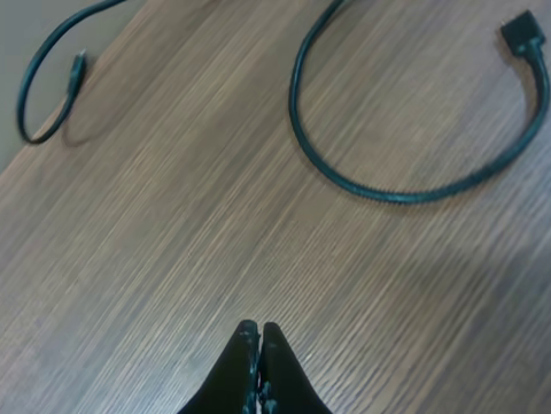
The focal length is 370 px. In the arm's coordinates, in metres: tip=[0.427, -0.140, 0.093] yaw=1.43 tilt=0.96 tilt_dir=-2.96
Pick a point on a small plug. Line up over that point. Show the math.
Small plug: pixel (522, 35)
Going straight down, the gripper lands at: (345, 359)
Error right in the picture ≈ 0.111 m
Error up in the picture ≈ 0.162 m
Picture right, in the arm's axes = (cos(yaw), sin(yaw)) = (cos(1.43), sin(1.43)) = (0.140, 0.990)
Picture up, in the arm's axes = (-sin(yaw), cos(yaw)) = (-0.990, 0.140)
Move = error right × picture right + error up × picture up = 0.111 × (0.140, 0.990) + 0.162 × (-0.990, 0.140) = (-0.145, 0.133) m
Goal = tip + move = (0.427, -0.140) + (-0.145, 0.133) = (0.282, -0.007) m
Distance to move = √((-0.145)² + 0.133²) = 0.197 m
Already lined up (within 0.02 m)? 0.197 ≥ 0.02, so no
